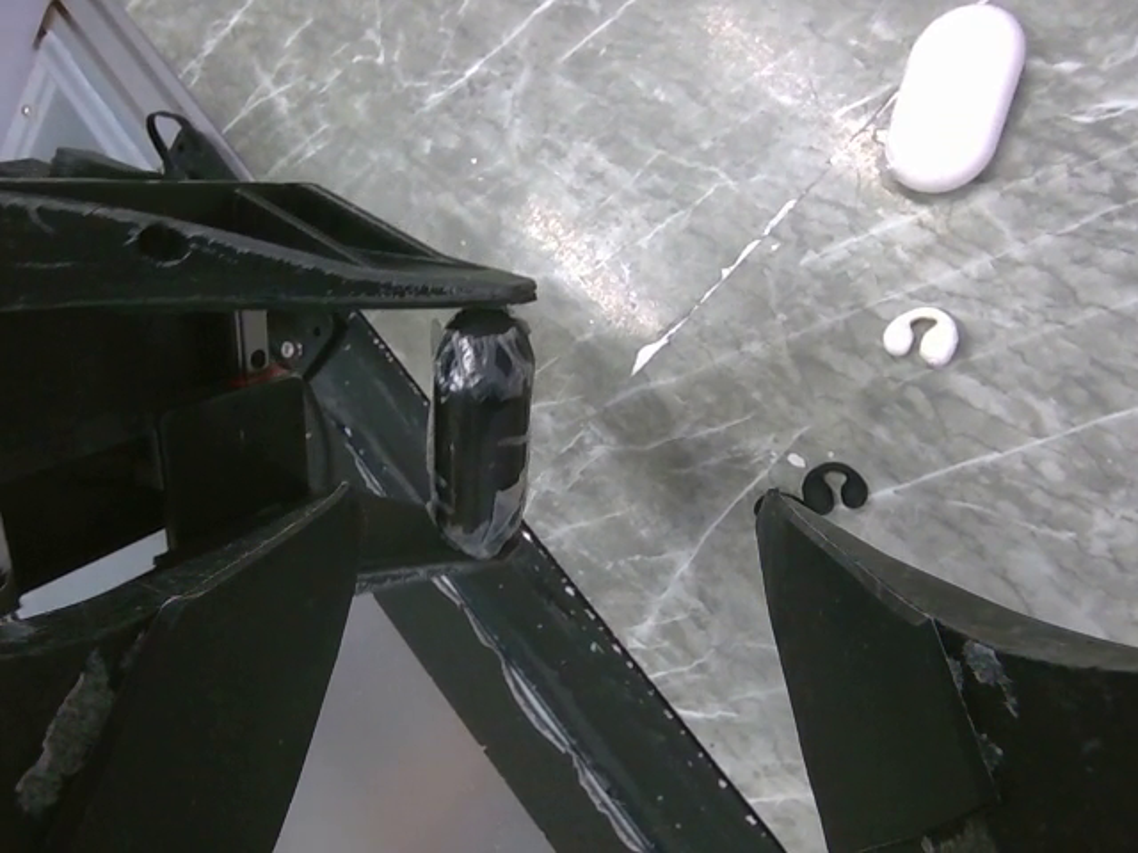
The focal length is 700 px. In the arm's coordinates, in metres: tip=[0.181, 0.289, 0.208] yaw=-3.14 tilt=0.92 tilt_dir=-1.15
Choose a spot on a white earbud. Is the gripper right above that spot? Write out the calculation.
White earbud: at (943, 338)
Spot straight below the gripper: (777, 437)
Offset right in the image ~ 0.068 m
Offset up in the image ~ 0.043 m
Image right, in the arm's axes = (cos(yaw), sin(yaw)) = (cos(-3.14), sin(-3.14)) = (-1.000, -0.002)
Image up, in the arm's axes = (-sin(yaw), cos(yaw)) = (0.002, -1.000)
Move = offset right * image right + offset up * image up = 0.068 * (-1.000, -0.002) + 0.043 * (0.002, -1.000) = (-0.068, -0.043) m
Target = tip + move = (0.181, 0.289) + (-0.068, -0.043) = (0.113, 0.246) m
Length of the move = sqrt((-0.068)**2 + (-0.043)**2) = 0.080 m
Lined up (within 0.02 m)? 0.080 >= 0.02, so no
